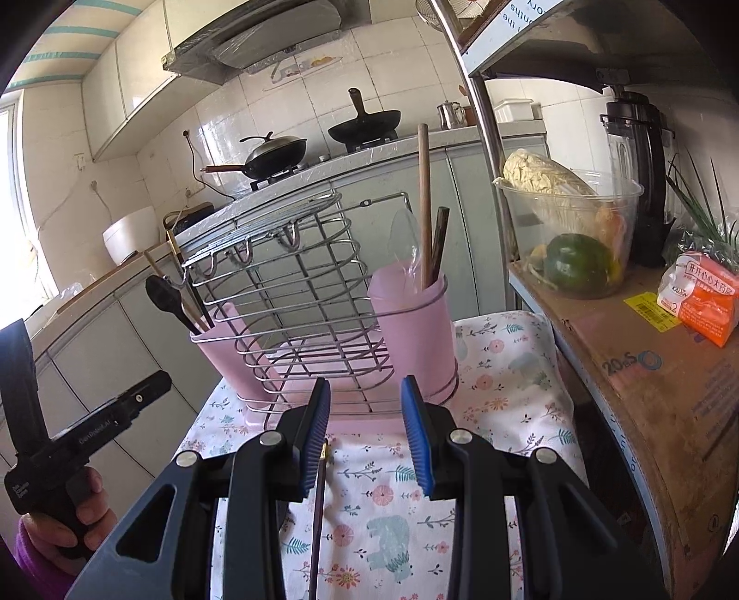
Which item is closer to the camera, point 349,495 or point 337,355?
point 349,495

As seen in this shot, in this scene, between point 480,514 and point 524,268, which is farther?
point 524,268

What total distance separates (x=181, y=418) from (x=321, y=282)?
0.785 meters

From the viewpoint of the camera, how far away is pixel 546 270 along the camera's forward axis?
35.6 cm

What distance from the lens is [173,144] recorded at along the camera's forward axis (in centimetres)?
121.5

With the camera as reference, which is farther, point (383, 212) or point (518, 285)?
point (383, 212)

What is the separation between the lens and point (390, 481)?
240mm

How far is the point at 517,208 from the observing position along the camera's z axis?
0.387 meters

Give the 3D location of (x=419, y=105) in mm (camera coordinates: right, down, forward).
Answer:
(257, -1043, 1122)

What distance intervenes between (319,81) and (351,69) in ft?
0.566

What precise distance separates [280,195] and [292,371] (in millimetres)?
727

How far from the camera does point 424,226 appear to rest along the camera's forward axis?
171 millimetres

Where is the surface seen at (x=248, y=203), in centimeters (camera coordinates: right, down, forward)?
(-42.5, -39.5, 89.2)

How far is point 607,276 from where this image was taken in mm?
287

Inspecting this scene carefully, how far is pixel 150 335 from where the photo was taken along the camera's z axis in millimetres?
835

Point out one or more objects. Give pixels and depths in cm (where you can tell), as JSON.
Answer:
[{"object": "orange carton", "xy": [702, 298]}, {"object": "chopstick", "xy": [319, 508], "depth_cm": 22.2}, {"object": "blender", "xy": [642, 176]}, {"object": "cardboard box", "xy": [656, 369]}]

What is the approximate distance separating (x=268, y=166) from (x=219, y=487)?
1.239 meters

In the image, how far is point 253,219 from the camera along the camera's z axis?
931 mm
